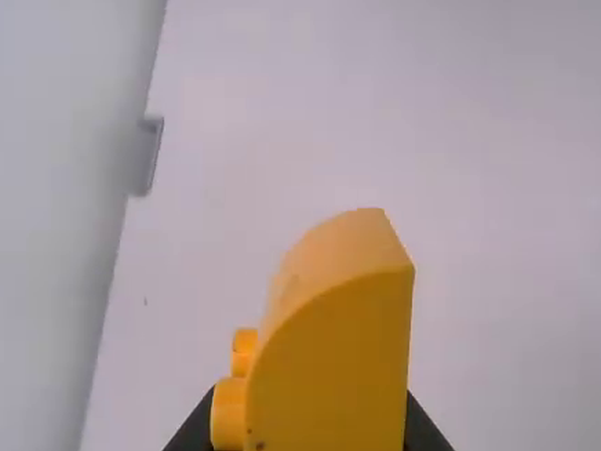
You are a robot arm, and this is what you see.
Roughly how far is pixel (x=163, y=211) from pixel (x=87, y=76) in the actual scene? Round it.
13 cm
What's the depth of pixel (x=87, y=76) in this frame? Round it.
43 cm
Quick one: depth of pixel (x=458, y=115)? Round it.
26 cm
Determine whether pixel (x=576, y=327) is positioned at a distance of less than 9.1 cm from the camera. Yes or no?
no
